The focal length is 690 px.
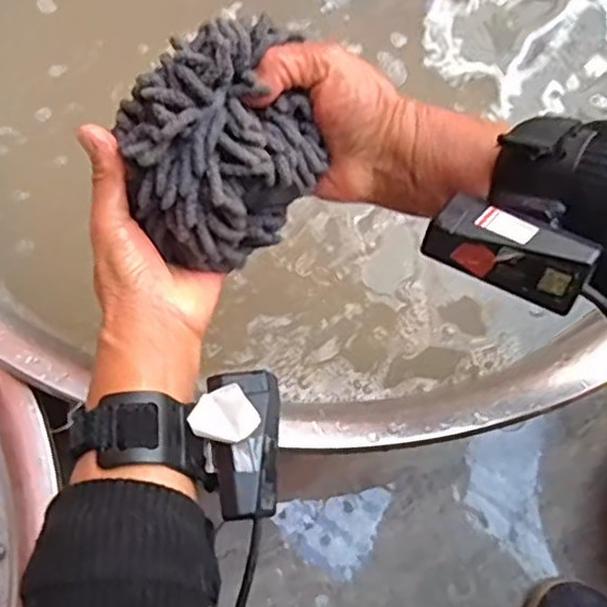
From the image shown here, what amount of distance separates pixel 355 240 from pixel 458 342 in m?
0.100

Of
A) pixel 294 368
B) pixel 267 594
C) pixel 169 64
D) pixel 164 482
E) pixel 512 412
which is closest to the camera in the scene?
pixel 164 482

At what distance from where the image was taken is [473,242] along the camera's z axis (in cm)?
31.5

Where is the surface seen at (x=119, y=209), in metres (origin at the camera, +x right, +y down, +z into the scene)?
(-0.097, -0.049, 0.358)

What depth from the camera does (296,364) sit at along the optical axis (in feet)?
1.530

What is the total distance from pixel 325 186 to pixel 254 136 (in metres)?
0.054

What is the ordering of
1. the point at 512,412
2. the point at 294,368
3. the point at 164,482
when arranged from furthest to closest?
the point at 294,368
the point at 512,412
the point at 164,482

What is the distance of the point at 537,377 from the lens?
0.440m

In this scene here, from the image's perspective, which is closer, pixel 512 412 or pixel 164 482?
pixel 164 482

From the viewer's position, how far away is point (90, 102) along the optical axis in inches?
21.03

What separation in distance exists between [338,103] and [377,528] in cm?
37.8

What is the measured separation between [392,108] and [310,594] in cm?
39.8

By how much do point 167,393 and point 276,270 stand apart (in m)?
0.175

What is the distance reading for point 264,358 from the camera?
18.27 inches

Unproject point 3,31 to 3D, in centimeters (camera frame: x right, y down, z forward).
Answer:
(-24.6, -22.3, 55.7)

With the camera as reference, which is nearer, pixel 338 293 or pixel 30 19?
pixel 338 293

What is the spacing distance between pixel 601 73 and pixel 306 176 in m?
0.340

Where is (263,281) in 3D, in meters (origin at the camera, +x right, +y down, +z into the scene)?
(-0.028, -0.015, 0.487)

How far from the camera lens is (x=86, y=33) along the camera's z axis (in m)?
0.562

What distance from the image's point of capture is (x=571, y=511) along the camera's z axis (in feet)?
2.039

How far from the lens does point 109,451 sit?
30.5 centimetres

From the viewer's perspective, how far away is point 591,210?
12.96 inches

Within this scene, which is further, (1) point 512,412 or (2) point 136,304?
(1) point 512,412
